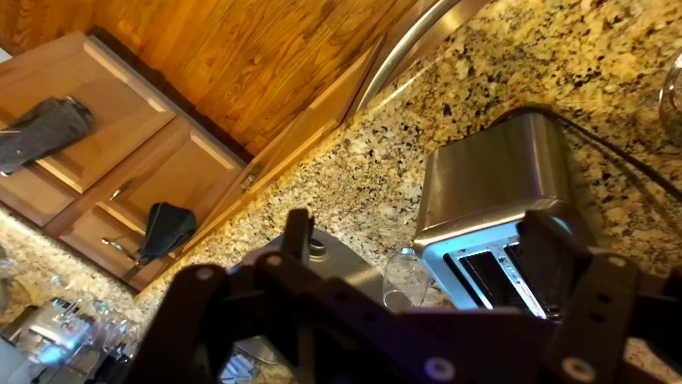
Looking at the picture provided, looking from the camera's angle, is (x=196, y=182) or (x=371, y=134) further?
(x=196, y=182)

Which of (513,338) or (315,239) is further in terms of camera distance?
(315,239)

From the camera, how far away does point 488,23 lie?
18.60 inches

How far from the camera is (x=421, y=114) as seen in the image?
22.47 inches

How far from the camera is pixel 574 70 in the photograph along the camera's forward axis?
478 mm

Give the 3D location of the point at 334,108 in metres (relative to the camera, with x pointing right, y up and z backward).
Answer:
(-0.024, 0.220, -1.020)

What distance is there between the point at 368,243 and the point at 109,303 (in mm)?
1080

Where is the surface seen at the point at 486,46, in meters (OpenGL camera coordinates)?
(0.178, 0.183, -0.488)

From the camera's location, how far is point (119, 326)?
1418mm

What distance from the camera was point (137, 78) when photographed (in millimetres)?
1725

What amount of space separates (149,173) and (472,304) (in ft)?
4.723

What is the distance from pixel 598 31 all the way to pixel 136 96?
1751mm

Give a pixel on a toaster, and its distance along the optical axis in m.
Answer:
(490, 166), 0.475 m

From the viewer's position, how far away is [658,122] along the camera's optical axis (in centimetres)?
49.0

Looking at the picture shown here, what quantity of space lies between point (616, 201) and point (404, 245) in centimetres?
34.8

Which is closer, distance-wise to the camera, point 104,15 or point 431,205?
point 431,205

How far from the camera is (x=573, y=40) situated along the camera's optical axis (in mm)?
459

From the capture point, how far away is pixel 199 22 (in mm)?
1572

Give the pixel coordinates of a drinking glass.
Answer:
(402, 282)
